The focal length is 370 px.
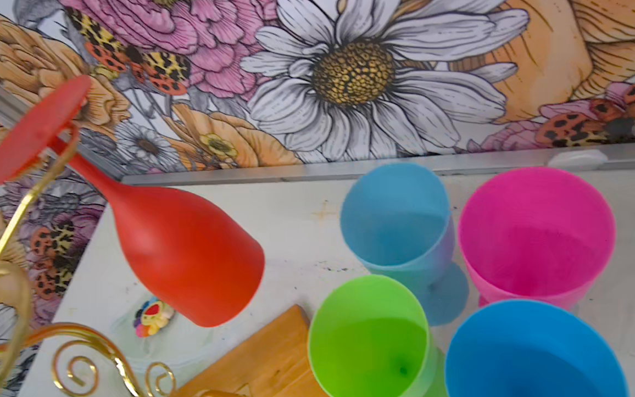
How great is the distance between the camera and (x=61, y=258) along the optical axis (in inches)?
29.21

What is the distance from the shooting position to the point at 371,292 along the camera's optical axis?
266 mm

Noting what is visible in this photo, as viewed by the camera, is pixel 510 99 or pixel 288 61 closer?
pixel 510 99

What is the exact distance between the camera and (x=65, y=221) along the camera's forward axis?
0.756 metres

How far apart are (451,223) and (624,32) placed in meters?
0.220

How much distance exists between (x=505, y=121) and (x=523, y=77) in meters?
0.061

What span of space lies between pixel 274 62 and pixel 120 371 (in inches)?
13.32

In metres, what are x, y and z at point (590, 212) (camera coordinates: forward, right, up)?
(0.231, 0.167, -0.009)

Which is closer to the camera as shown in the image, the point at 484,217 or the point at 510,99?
the point at 484,217

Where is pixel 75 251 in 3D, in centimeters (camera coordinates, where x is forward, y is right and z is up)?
(76.7, -51.7, -10.8)

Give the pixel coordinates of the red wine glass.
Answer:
(185, 260)

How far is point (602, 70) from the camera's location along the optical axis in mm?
352

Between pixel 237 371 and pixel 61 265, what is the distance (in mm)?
540

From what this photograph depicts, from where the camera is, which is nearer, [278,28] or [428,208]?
[428,208]

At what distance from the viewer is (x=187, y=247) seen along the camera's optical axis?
0.244 m

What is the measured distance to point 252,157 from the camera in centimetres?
63.3

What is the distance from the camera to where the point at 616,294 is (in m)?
0.329

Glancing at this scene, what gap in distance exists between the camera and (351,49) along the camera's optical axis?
0.403 m
